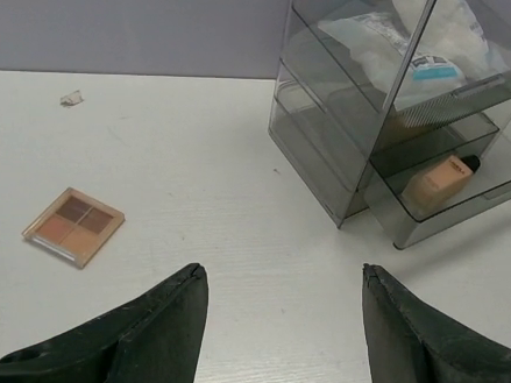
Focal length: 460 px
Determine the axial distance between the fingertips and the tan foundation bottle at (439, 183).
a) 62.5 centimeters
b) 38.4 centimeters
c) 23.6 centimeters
c

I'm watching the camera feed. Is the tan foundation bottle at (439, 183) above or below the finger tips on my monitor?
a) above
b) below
a

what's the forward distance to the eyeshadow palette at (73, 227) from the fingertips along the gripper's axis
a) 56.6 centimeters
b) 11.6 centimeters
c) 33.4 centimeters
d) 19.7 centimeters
d

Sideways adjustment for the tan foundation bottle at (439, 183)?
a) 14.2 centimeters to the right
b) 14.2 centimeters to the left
a

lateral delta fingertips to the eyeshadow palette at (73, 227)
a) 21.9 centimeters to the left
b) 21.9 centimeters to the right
a

